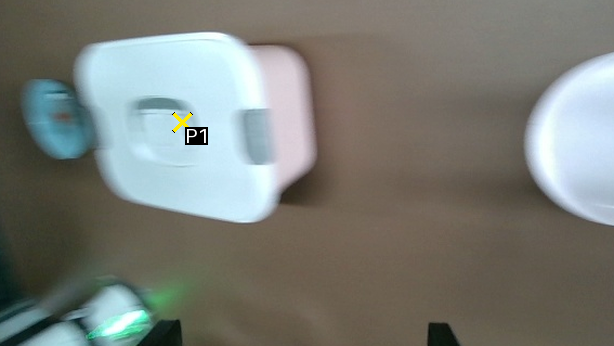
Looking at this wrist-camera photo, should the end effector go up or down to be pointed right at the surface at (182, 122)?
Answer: Go up to aim at the surface at (182, 122).
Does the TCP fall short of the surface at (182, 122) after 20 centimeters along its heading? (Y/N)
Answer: Y
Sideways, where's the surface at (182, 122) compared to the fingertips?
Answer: For the surface at (182, 122): 18.7 centimeters to the left.
